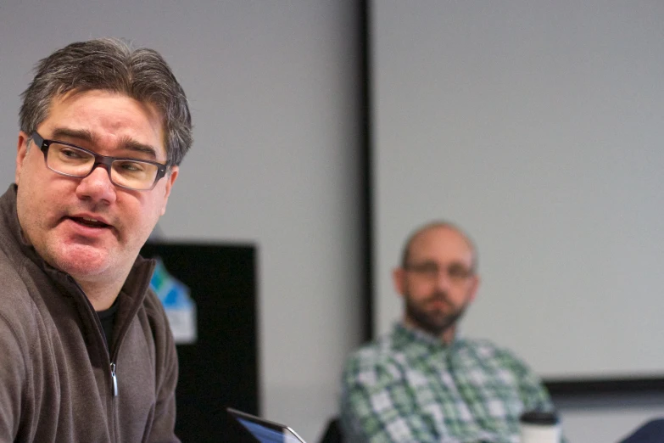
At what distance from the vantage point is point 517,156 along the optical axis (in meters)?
7.33

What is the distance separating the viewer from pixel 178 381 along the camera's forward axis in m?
5.30

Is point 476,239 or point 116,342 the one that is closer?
point 116,342

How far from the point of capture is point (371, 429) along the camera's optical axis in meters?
5.18

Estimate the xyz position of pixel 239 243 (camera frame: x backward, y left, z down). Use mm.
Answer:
(-5637, 344, 84)

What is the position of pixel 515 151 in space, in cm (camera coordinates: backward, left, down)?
(-732, -89, -34)

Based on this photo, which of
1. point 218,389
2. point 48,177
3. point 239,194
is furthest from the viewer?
point 239,194

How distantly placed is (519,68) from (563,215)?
75cm

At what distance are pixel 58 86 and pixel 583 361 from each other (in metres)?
5.16

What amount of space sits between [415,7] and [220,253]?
2.11m

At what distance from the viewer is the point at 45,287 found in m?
2.48

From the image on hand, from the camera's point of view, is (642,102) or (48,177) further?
(642,102)

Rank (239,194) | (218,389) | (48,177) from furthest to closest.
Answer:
(239,194)
(218,389)
(48,177)

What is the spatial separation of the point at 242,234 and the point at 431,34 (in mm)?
1345

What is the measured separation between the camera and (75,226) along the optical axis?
2529mm

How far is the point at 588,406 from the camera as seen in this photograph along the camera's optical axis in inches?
293

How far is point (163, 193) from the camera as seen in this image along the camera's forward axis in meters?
2.89

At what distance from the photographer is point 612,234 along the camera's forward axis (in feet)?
24.7

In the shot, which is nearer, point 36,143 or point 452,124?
point 36,143

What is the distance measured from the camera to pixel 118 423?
2701mm

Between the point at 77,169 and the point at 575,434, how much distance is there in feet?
17.2

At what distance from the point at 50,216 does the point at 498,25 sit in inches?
200

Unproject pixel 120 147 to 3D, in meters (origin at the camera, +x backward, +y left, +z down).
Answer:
(-2.59, 0.36, -0.13)
